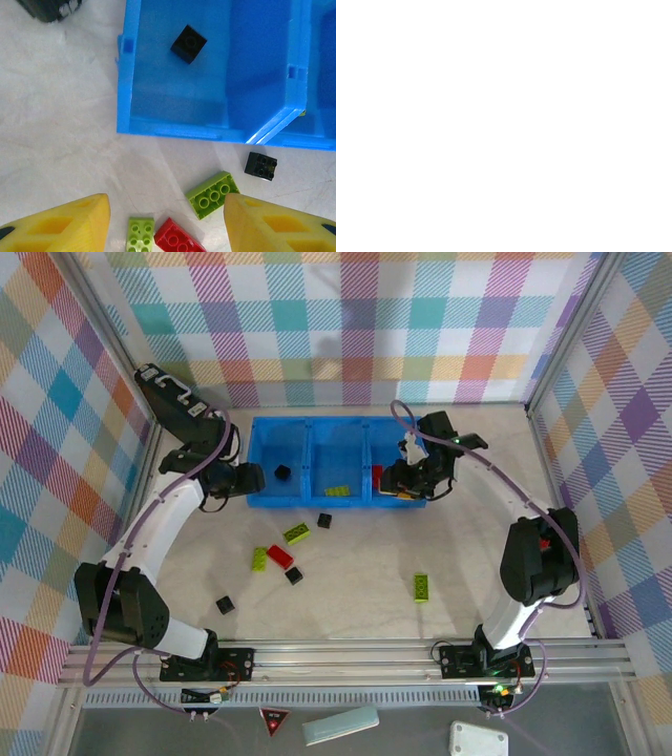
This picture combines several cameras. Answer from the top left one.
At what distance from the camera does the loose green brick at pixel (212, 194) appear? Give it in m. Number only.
0.267
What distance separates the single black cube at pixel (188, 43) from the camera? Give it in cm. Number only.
25.6
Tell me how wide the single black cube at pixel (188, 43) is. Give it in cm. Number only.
3.2
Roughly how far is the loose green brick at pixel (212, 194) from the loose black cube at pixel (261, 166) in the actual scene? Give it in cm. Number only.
7.7
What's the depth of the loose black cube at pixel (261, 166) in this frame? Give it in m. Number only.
0.276
